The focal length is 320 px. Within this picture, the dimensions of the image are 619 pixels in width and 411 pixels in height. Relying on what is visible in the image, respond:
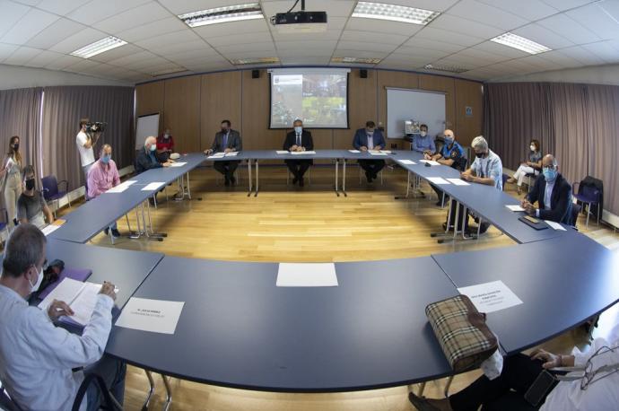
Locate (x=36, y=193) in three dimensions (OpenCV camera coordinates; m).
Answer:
(-3.11, -0.14, 3.64)

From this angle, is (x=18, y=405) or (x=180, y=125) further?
(x=180, y=125)

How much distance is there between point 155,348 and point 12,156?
15.4 ft

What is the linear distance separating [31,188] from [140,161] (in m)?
1.79

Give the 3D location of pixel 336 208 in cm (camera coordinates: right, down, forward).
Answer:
(47, 5, 546)

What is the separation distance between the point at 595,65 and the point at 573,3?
3347 millimetres

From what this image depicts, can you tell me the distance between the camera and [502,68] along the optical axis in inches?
271

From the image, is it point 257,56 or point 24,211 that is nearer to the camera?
point 24,211

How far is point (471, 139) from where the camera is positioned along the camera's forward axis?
9.46m

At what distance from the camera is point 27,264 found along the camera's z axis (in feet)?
4.09

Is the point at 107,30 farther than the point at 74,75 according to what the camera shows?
No

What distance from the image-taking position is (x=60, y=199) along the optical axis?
5.63 metres

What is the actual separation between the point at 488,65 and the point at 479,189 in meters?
4.37

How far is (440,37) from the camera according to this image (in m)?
4.82

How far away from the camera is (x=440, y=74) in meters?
8.62

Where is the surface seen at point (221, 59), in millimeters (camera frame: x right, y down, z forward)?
(-1889, -3117, 6824)

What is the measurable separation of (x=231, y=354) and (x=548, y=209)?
3293 millimetres

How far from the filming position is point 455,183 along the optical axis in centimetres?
414

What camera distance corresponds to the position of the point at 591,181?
5180mm

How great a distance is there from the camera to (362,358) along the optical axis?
4.04 ft

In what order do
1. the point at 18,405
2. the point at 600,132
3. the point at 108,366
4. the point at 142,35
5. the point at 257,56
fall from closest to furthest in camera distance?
the point at 18,405 → the point at 108,366 → the point at 142,35 → the point at 600,132 → the point at 257,56

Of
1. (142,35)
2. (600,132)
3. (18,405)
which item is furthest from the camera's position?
(600,132)

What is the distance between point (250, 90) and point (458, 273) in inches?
315
